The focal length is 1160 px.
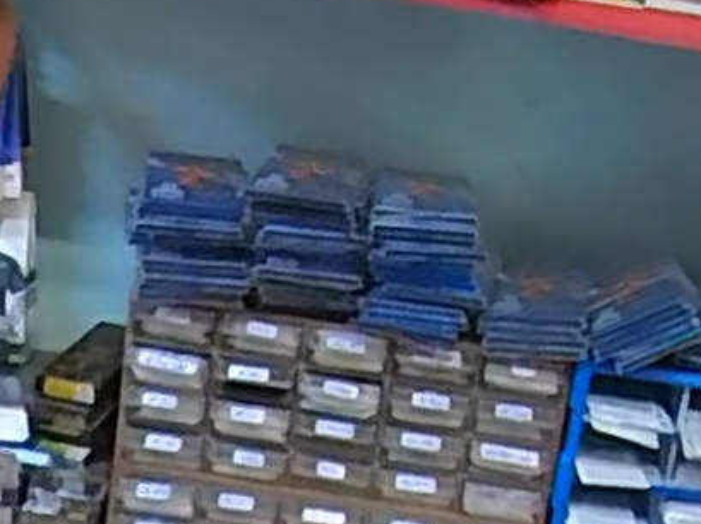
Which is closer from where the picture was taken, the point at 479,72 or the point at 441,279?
the point at 441,279

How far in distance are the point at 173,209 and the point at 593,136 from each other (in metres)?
0.548

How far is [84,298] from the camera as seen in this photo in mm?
1729

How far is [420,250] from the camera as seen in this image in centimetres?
130.5

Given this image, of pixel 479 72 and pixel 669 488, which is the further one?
pixel 479 72

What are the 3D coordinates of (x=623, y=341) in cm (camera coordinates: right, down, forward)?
(31.6, 9.3, 134.1)

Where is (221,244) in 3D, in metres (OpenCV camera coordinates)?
(-0.148, -0.021, 1.352)

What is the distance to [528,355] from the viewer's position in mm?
1380

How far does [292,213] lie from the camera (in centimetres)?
131.5

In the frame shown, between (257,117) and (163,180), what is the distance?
39.8cm

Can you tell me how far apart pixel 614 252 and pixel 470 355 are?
0.235 metres

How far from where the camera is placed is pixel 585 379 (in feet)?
4.457

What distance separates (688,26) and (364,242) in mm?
425

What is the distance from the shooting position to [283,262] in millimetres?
1349

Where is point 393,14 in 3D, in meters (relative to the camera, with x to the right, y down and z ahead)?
(0.061, -0.356, 1.651)

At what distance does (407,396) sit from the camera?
1.402 m

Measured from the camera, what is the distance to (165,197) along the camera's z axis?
4.412 ft

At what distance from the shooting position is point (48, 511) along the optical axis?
148.0 cm

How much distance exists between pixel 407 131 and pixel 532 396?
0.449 m

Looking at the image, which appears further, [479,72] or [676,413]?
[479,72]

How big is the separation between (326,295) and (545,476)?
34.7cm
